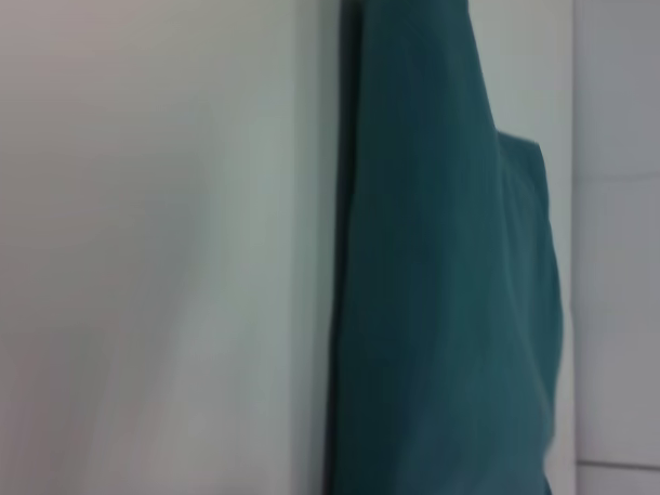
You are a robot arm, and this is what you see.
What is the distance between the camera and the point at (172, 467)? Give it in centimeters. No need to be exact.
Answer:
15 centimeters
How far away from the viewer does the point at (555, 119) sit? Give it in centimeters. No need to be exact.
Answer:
78 centimeters
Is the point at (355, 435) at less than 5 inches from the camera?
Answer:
No
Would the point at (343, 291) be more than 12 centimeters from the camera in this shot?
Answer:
Yes
